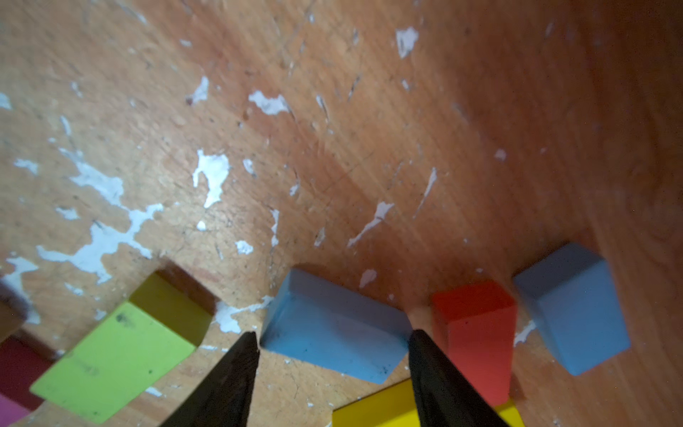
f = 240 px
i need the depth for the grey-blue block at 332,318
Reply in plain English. The camera is separated from the grey-blue block at 332,318 by 9.0cm.
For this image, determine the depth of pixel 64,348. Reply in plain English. The z-distance from the camera to pixel 64,348 is 10.5cm.
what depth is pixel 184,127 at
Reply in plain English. Relative to the camera, pixel 184,127 sits at a depth of 7.6cm.
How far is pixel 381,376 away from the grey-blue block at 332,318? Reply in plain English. In the real scene, pixel 381,376 and the grey-blue block at 332,318 are separated by 3.8cm, point to point.
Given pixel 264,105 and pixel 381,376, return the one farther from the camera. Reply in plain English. As for pixel 264,105 and pixel 381,376, the farther away is pixel 381,376.
